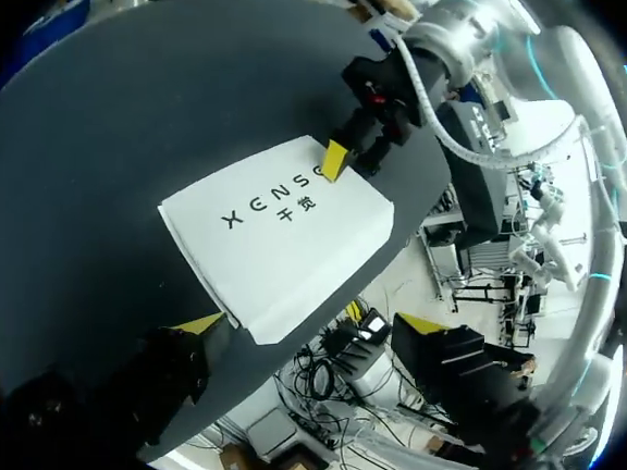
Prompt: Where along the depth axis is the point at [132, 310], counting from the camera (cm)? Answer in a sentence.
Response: From the viewpoint of this photo, the point at [132, 310] is 17.7 cm away.

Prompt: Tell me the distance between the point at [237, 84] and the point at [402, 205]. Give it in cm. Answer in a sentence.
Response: The point at [402, 205] lies at a distance from the point at [237, 84] of about 35.9 cm.

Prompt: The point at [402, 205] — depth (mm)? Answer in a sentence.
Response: The camera is separated from the point at [402, 205] by 420 mm.

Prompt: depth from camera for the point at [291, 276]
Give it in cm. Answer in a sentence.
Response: Relative to the camera, the point at [291, 276] sits at a depth of 17.1 cm.

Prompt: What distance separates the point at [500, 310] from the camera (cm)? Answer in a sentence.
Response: The camera is separated from the point at [500, 310] by 326.1 cm.

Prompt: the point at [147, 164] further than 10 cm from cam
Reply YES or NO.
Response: YES.

